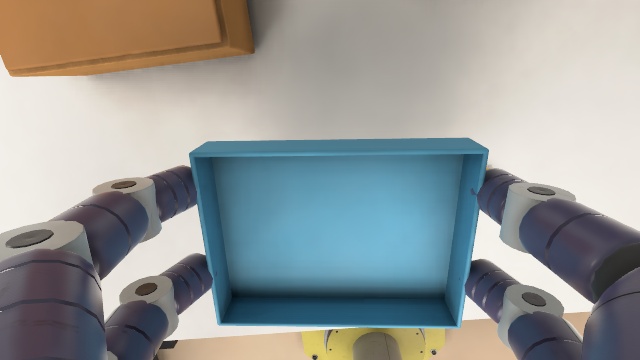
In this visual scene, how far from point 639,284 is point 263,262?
19.1 cm

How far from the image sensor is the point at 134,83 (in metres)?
0.318

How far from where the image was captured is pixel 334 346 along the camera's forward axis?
1.152 meters

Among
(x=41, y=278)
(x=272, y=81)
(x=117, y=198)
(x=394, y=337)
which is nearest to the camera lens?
(x=41, y=278)

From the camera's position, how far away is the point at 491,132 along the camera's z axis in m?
0.321

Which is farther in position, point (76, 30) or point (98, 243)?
point (76, 30)

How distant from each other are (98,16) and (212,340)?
1.425m

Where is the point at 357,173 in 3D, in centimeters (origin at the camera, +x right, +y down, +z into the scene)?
(2.3, -0.4, 20.1)

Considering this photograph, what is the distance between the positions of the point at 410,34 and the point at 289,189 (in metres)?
0.194

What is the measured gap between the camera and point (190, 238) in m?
0.371

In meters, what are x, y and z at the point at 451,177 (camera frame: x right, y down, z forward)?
(0.081, -0.002, 0.200)

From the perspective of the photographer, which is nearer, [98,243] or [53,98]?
[98,243]

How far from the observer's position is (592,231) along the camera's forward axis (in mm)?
111

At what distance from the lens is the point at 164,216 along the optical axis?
0.165 meters

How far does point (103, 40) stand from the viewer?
226 millimetres

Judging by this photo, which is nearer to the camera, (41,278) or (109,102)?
(41,278)

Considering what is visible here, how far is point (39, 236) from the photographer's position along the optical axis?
0.337 feet

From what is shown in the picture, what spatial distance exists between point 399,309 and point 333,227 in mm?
74

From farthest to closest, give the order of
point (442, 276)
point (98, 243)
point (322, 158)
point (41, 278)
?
point (442, 276) → point (322, 158) → point (98, 243) → point (41, 278)

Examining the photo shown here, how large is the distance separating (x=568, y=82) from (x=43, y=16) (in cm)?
43.2

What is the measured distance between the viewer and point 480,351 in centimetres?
133.7

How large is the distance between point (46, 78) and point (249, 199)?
0.274 meters

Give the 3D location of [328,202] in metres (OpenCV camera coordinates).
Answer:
(0.005, 0.015, 0.209)
